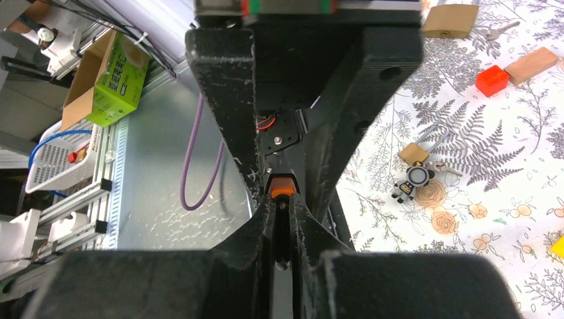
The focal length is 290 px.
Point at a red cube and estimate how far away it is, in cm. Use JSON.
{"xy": [492, 79], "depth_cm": 36.1}
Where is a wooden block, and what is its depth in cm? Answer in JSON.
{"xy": [539, 60], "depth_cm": 35.5}
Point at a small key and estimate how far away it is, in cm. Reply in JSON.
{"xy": [492, 34], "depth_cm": 40.6}
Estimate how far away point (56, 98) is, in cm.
260.9
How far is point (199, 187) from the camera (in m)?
0.557
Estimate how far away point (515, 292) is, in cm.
29.7
